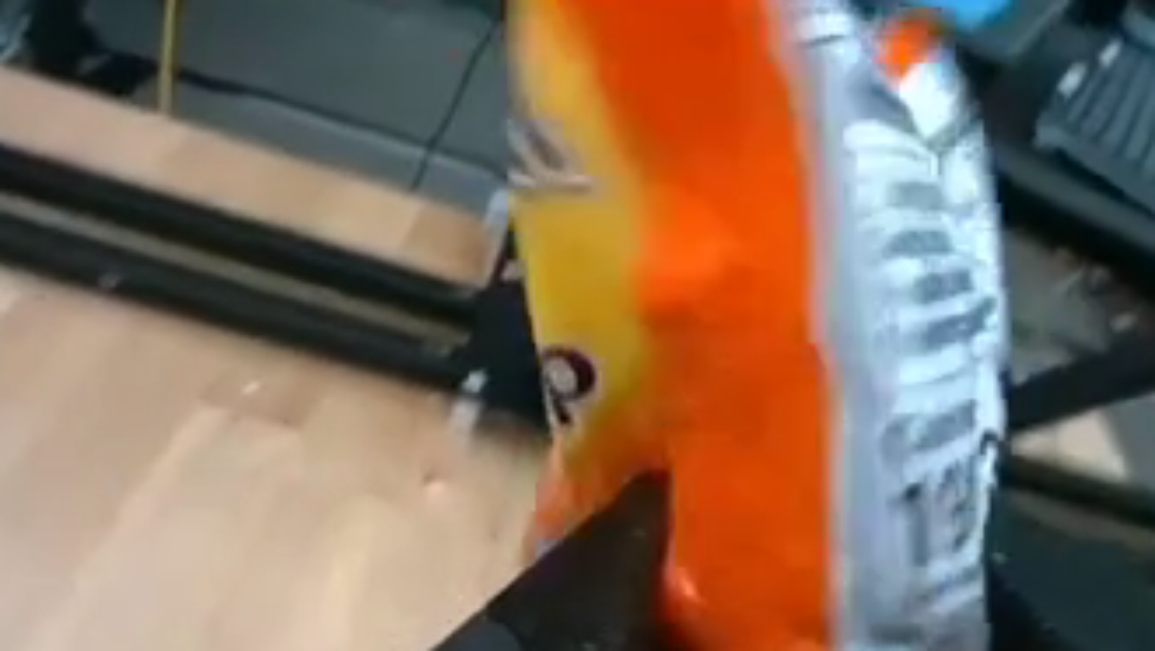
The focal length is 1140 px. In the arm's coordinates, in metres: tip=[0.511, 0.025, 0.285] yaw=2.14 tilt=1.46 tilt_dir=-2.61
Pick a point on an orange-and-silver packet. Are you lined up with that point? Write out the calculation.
Orange-and-silver packet: pixel (761, 617)
Going straight down, the gripper lands at: (790, 510)
Error right in the image ≈ -0.007 m
Error up in the image ≈ -0.025 m
Image right, in the arm's axes = (cos(yaw), sin(yaw)) = (cos(2.14), sin(2.14)) = (-0.539, 0.842)
Image up, in the arm's axes = (-sin(yaw), cos(yaw)) = (-0.842, -0.539)
Move = error right * image right + error up * image up = -0.007 * (-0.539, 0.842) + (-0.025) * (-0.842, -0.539) = (0.025, 0.008) m
Target = tip + move = (0.511, 0.025) + (0.025, 0.008) = (0.536, 0.033) m
Distance to move = sqrt(0.025^2 + 0.008^2) = 0.026 m
Lined up (within 0.02 m)? 0.026 >= 0.02, so no
